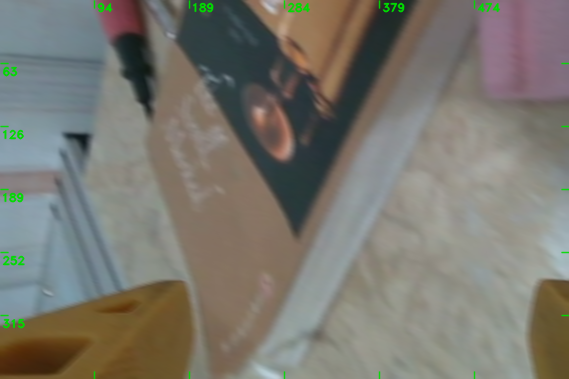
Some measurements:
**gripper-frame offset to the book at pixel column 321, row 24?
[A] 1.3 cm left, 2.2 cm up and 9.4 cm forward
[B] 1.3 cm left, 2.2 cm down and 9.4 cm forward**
[A]

